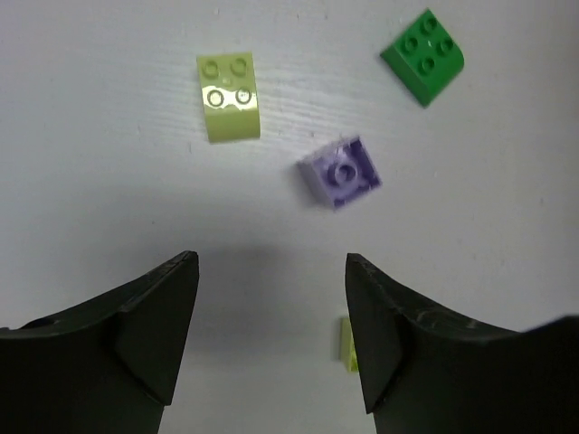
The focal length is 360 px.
Operator: With the camera looking straight north, which compass direction, east or west, leads from the purple lego seen at (x=340, y=174) toward the pale yellow-green lego seen at (x=226, y=76)?
Robot: West
Operator: After a left-right flip of the image, is the pale yellow-green lego seen at (x=226, y=76) to the left or right of the purple lego seen at (x=340, y=174)?
Robot: Right
